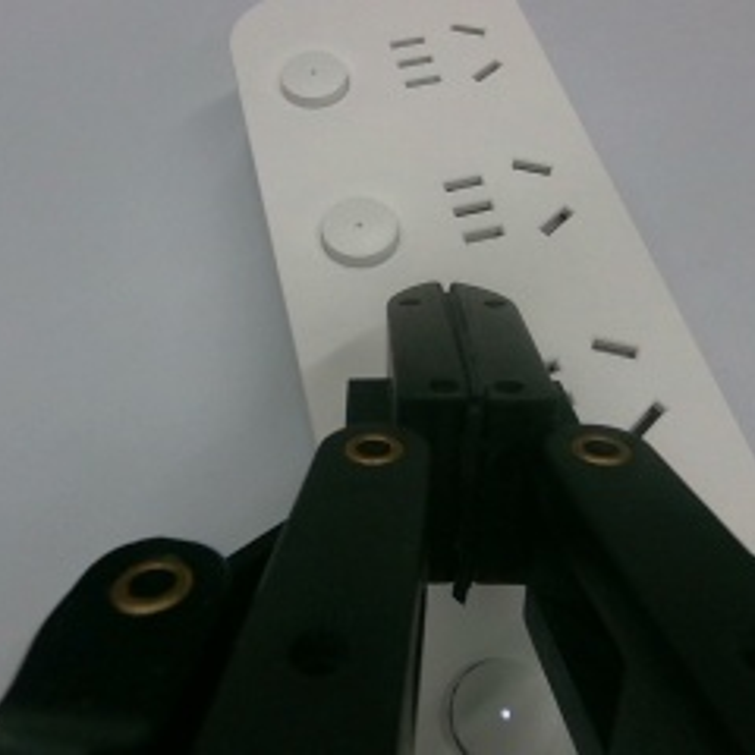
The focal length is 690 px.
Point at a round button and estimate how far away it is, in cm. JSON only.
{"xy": [316, 77], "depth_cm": 14.8}
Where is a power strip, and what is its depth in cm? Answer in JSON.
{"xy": [435, 180], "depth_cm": 13.8}
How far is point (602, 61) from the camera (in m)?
0.196
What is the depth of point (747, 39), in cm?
19.9
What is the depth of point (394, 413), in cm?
8.4
